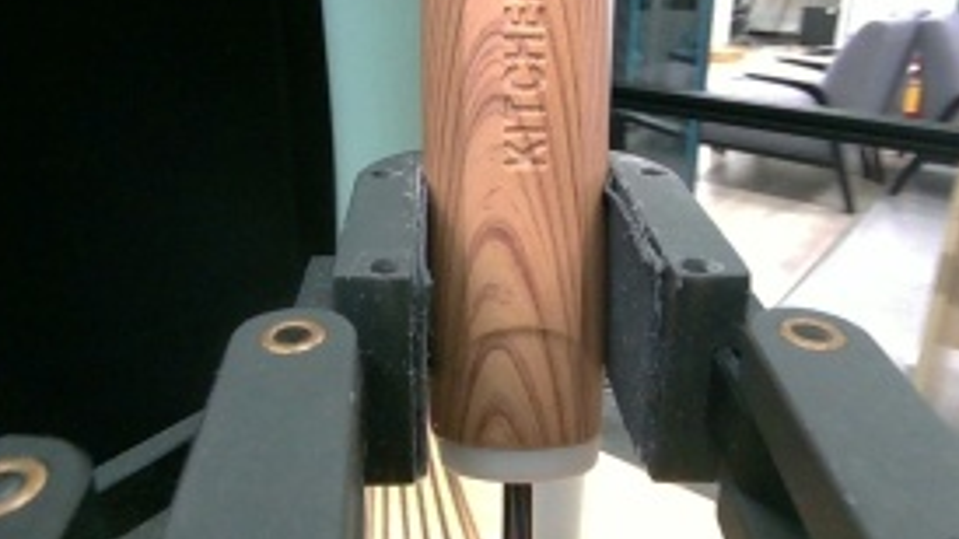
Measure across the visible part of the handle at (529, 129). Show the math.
Real size ~ 2.3 cm
Endpoints: (425, 129), (607, 129)
Size in the image = 607 - 425 = 182 px
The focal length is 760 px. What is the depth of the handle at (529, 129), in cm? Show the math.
Distance from the camera = focal length * real size / size in the image = 760 * 2.3 / 182 = 9.6 cm
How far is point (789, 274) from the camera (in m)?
2.514
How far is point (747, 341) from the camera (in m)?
0.072
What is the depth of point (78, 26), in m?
1.078
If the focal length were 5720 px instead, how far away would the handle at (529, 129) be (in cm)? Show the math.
Distance from the camera = focal length * real size / size in the image = 5720 * 2.3 / 182 = 72.3 cm
